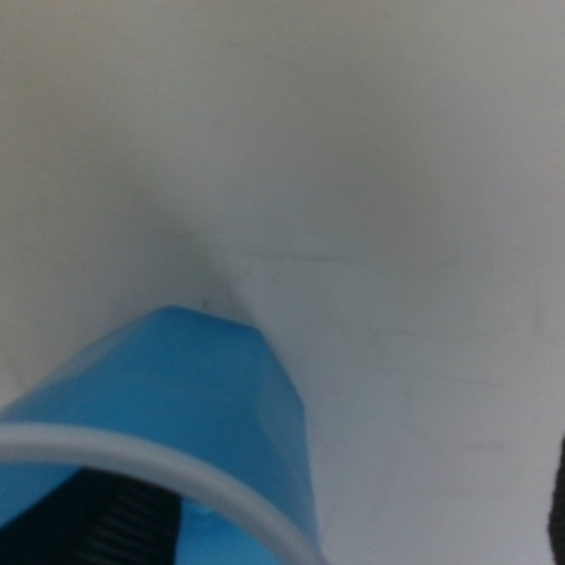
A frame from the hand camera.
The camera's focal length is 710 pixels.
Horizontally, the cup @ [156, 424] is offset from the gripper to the left.
